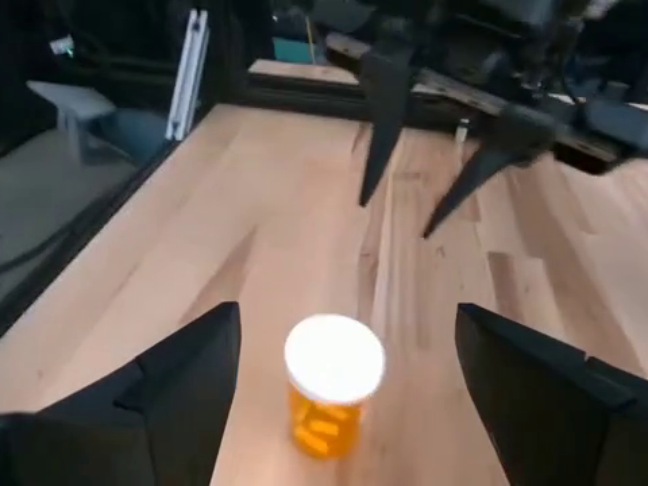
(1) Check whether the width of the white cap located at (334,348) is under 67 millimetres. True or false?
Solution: true
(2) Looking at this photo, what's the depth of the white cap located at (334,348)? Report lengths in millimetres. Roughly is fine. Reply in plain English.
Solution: The depth is 201 millimetres.
